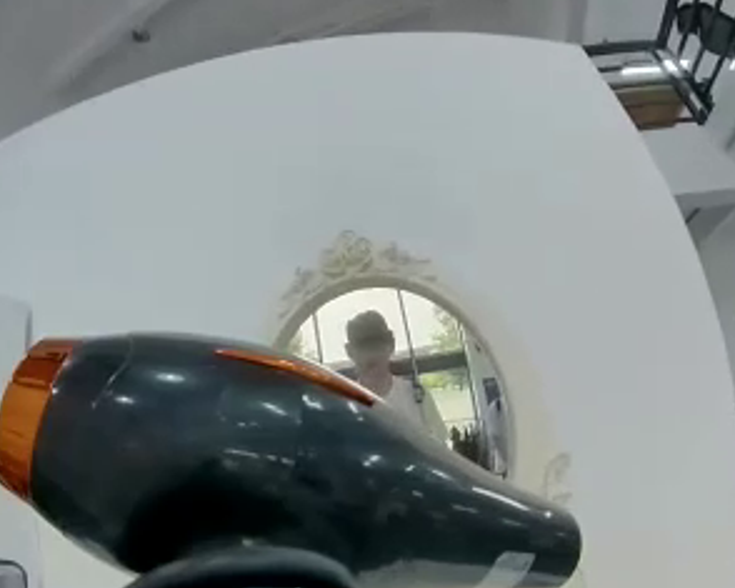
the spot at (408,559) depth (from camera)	0.097 m
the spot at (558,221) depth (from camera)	0.755 m
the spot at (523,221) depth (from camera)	0.761 m
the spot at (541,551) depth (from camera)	0.118 m
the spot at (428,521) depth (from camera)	0.101 m
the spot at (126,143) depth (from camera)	1.193 m
